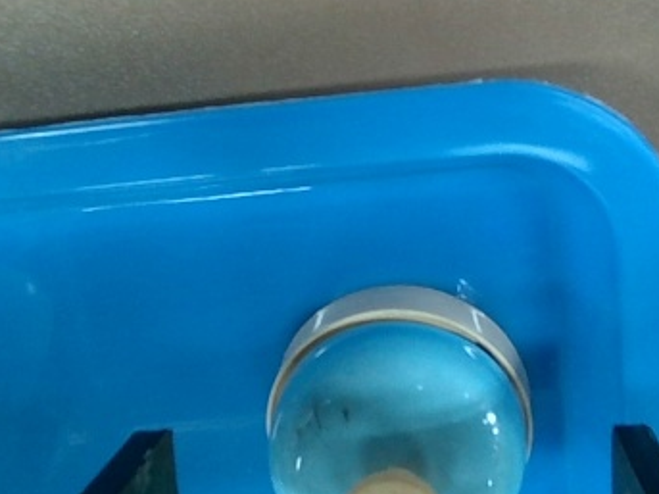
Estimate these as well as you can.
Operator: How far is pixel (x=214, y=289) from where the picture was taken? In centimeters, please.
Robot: 19.2 centimeters
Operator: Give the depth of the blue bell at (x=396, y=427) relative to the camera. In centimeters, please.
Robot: 15.5 centimeters
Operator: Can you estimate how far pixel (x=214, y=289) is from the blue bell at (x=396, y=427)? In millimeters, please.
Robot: 62 millimeters
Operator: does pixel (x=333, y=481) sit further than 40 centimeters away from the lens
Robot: no
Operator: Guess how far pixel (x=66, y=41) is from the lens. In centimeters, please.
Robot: 17.7 centimeters
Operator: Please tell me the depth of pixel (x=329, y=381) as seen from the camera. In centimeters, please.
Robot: 16.2 centimeters
